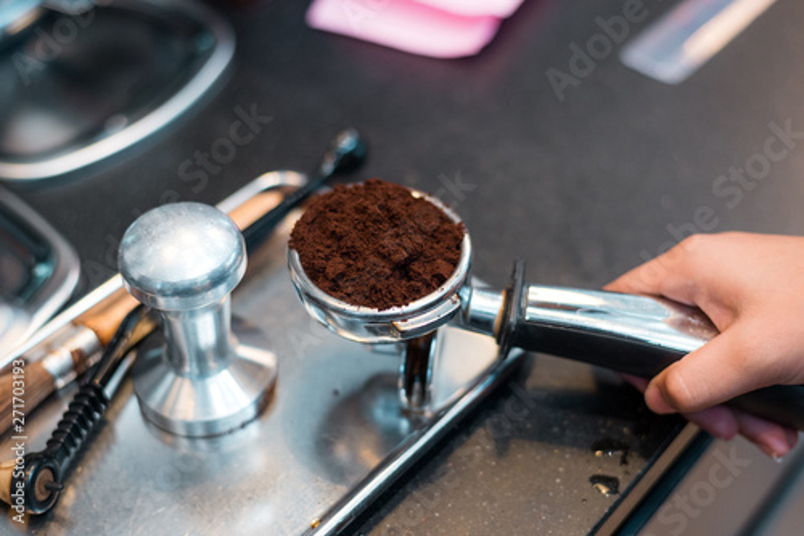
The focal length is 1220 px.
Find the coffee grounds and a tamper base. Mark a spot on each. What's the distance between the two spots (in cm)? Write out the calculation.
Coffee grounds: at (377, 245), depth ≈ 46.5 cm
Tamper base: at (206, 391), depth ≈ 50.2 cm
Gap in the image plane ≈ 9.2 cm
Depth gap = 50.2 − 46.5 = 3.7 cm
Total distance = √(gap in the image plane² + depth gap²) = √(9.2² + 3.7²) = 9.9 cm
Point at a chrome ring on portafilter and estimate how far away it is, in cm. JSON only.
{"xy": [396, 321], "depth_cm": 44.9}
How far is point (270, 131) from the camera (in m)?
0.643
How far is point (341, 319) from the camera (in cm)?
45.2
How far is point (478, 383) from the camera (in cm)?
52.6
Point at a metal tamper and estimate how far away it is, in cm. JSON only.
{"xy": [195, 322], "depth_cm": 48.2}
